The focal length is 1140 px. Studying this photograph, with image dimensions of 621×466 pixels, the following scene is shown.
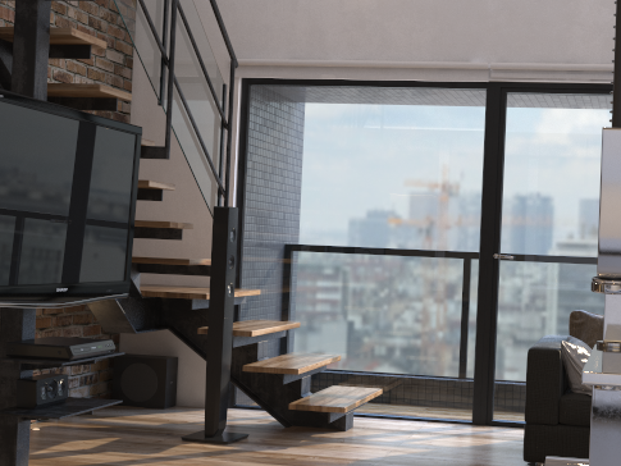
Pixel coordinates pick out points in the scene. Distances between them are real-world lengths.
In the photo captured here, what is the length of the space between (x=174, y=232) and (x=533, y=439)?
208 centimetres

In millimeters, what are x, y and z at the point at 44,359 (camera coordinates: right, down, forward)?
(-997, 476, 4430)

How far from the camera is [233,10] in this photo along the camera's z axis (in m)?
7.12

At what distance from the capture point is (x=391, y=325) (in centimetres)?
686

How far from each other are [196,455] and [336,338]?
1.65m

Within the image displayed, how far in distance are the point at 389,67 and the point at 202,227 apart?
5.00ft

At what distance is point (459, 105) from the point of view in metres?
6.77

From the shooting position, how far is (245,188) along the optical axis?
23.4ft

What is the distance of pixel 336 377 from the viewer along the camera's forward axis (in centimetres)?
695

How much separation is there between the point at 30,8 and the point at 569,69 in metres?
3.20

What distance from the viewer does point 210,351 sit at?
5931 mm

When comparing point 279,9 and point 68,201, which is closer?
point 68,201

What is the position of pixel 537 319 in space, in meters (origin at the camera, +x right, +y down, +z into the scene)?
(1.34, 0.51, 6.63)

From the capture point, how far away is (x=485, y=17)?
6674 millimetres

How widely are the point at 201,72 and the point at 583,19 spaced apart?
2.28 metres

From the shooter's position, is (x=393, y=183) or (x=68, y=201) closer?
(x=68, y=201)

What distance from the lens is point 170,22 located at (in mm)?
5355

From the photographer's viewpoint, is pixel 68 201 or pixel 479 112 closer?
pixel 68 201

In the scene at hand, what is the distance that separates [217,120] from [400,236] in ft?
4.74

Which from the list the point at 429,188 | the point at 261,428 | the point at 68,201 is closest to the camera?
the point at 68,201

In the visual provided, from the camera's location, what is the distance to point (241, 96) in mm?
7141

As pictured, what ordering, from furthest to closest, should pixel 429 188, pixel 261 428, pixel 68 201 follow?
pixel 429 188
pixel 261 428
pixel 68 201

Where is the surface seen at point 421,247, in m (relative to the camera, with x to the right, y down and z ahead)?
(0.67, 0.09, 6.82)
